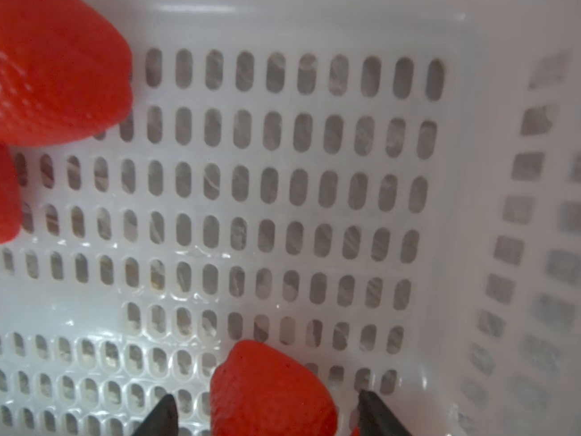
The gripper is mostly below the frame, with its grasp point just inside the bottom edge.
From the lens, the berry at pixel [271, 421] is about 3.0 inches away.
